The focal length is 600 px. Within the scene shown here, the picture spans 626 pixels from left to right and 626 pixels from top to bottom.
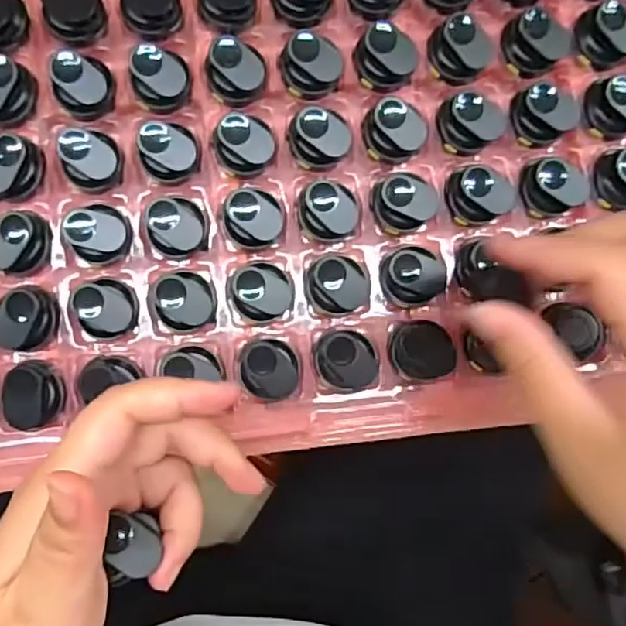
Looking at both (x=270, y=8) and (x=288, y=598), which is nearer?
(x=270, y=8)

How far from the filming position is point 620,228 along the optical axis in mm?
223

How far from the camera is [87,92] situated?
0.275m

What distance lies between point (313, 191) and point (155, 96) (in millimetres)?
88

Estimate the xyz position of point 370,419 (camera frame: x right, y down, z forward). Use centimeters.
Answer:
(2.6, 5.2, 29.9)

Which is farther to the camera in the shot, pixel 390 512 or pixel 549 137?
pixel 390 512

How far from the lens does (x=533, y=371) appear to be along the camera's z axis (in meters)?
0.221

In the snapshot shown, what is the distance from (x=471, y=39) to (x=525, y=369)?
0.169 meters

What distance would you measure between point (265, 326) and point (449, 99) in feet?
0.477

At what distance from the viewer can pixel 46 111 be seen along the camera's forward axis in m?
0.289

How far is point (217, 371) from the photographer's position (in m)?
0.281

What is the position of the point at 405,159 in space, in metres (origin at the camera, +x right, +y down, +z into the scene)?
(0.044, -0.077, 0.310)

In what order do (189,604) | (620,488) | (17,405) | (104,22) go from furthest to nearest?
1. (189,604)
2. (104,22)
3. (17,405)
4. (620,488)

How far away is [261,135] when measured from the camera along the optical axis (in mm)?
288

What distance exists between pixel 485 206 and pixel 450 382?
86 millimetres

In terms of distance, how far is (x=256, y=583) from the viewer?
43.4 cm

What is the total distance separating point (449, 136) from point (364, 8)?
0.078 m

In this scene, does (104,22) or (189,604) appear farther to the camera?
(189,604)

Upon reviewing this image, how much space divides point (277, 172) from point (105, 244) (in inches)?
3.56

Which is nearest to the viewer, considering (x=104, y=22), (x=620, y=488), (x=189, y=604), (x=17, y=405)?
(x=620, y=488)

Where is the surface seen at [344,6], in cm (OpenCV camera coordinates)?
(1.4, -15.3, 30.3)

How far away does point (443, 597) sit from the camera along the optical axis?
42.3 centimetres

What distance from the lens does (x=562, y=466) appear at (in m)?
0.223
